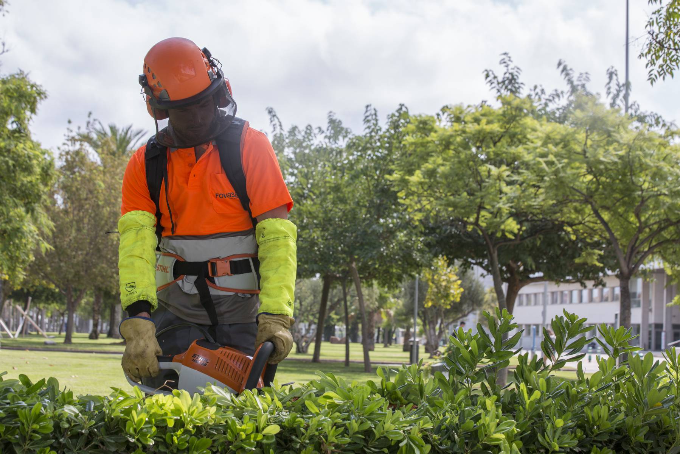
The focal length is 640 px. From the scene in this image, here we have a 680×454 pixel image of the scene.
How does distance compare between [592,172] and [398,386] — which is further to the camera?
[592,172]

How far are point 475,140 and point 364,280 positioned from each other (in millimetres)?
10347

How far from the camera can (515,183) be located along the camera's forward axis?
1772 centimetres

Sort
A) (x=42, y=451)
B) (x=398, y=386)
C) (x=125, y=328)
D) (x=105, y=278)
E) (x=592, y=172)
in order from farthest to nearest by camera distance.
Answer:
1. (x=105, y=278)
2. (x=592, y=172)
3. (x=125, y=328)
4. (x=398, y=386)
5. (x=42, y=451)

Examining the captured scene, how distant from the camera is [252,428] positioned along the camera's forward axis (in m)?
1.51

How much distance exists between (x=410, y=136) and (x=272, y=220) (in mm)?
15730

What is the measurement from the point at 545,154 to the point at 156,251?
41.9 ft

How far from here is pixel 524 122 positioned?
54.1ft

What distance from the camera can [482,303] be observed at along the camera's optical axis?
4806cm

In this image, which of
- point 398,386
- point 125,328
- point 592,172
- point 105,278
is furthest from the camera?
point 105,278

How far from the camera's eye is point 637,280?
55938mm

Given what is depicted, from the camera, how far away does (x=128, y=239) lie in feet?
9.15

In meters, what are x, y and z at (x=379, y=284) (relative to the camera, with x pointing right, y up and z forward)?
(1.52, -2.21, 24.83)

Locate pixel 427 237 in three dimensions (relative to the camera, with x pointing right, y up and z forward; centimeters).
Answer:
(294, -37, 2161)

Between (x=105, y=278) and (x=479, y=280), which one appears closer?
(x=105, y=278)

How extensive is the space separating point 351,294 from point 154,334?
46144 mm

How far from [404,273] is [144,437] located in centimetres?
2142

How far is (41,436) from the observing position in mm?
1457

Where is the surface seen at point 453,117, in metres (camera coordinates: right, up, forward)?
(3.04, 2.92, 17.17)

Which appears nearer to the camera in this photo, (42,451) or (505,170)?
(42,451)

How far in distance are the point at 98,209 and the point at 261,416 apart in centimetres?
3205

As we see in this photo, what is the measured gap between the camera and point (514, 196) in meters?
15.3

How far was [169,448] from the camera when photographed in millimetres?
1504
